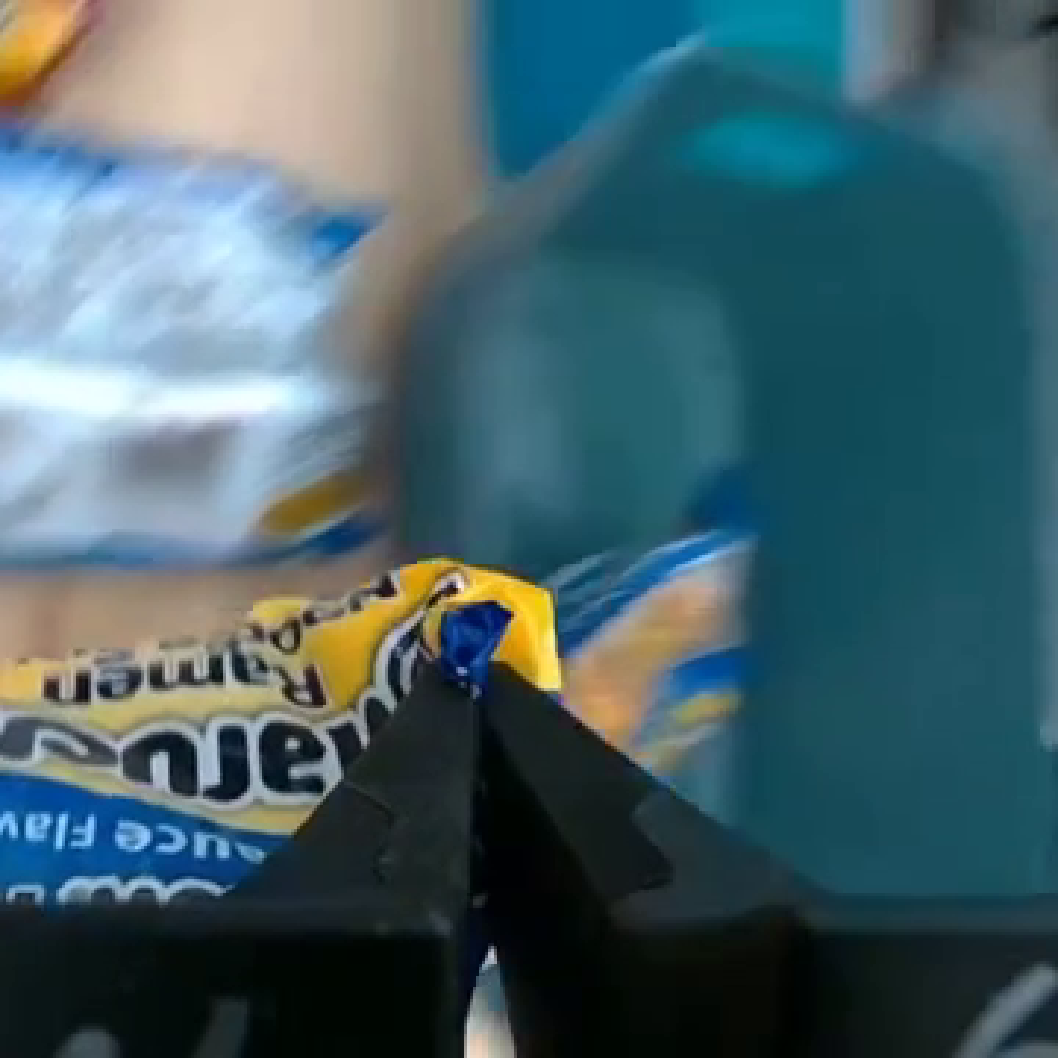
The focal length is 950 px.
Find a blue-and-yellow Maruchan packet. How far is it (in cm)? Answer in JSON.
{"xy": [110, 762], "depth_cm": 11.1}
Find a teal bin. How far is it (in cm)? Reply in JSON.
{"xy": [730, 295], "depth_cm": 34.3}
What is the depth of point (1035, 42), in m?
1.895
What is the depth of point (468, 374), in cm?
24.7
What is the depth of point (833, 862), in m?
0.308
